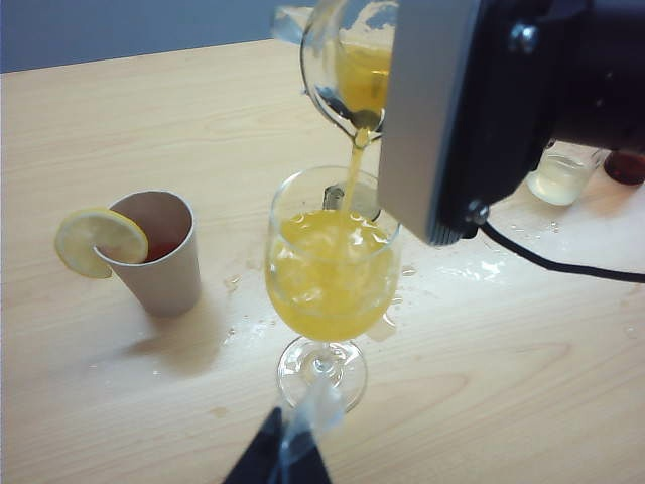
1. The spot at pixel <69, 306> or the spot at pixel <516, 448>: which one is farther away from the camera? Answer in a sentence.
Of the spot at pixel <69, 306> and the spot at pixel <516, 448>, the more remote from the camera is the spot at pixel <69, 306>.
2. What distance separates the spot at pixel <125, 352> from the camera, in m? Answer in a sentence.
The spot at pixel <125, 352> appears at a camera distance of 0.382m.
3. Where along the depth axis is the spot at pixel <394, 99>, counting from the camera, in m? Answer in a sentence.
The z-distance from the camera to the spot at pixel <394, 99> is 0.116m.
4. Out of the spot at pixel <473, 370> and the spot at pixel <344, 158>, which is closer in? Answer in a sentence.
Comparing how far the spot at pixel <473, 370> and the spot at pixel <344, 158> are from the camera, the nearer is the spot at pixel <473, 370>.
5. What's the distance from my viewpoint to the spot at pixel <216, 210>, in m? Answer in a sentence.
The distance between the lens and the spot at pixel <216, 210> is 0.485m.
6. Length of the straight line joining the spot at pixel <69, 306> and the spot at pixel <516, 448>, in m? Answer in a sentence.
The distance separating the spot at pixel <69, 306> and the spot at pixel <516, 448> is roughly 0.389m.
